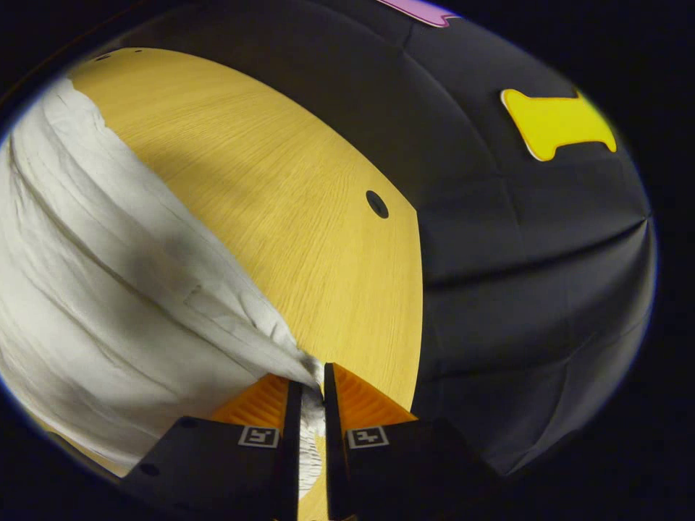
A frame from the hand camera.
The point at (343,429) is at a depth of 7.0 cm.
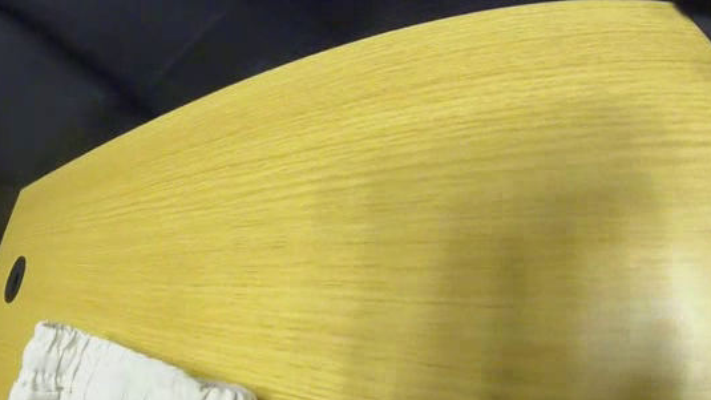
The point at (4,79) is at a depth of 42.9 cm.
